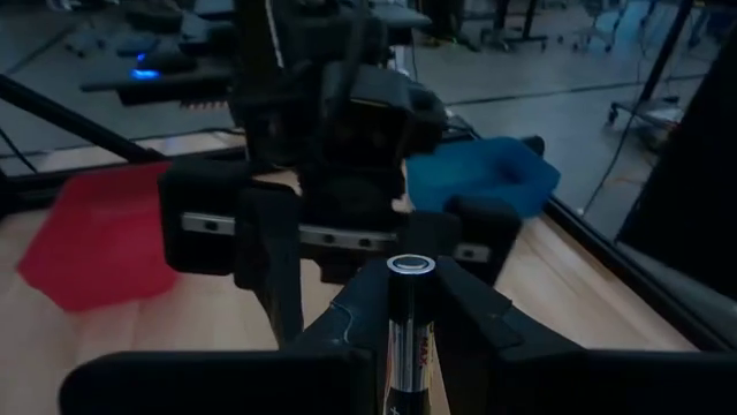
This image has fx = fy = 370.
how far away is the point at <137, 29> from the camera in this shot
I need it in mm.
1104 millimeters from the camera.
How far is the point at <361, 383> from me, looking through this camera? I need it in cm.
It's roughly 4.0 centimeters from the lens.
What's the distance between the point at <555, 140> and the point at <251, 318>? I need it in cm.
Roughly 263.2 centimeters in a straight line.
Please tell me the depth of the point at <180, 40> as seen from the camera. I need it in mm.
The depth is 899 millimeters.
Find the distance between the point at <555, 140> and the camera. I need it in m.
It's about 2.544 meters away.
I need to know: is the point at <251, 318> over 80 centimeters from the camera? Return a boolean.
False
